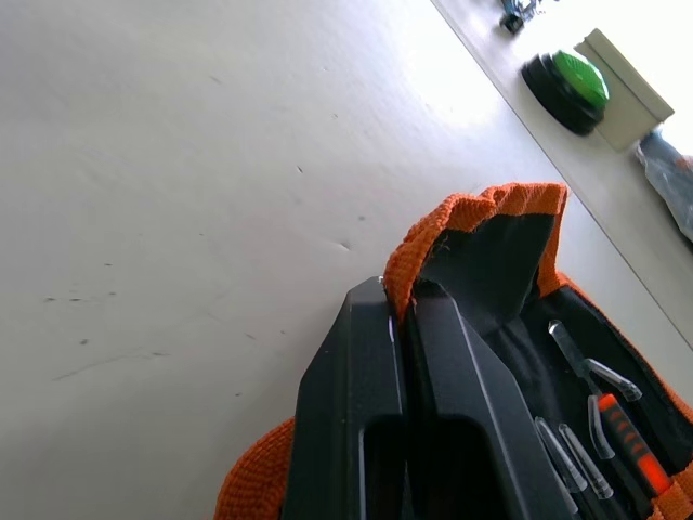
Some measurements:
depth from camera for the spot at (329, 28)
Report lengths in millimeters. Maybe 216 millimeters.
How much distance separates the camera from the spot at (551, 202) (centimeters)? Its depth is about 13.0 centimeters.
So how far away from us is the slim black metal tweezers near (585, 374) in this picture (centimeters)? 16.2 centimeters or so.
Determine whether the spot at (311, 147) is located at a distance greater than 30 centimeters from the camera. no
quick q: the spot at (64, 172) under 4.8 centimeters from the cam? no
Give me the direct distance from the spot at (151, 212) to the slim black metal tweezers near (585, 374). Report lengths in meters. Somewhere around 0.164 meters.
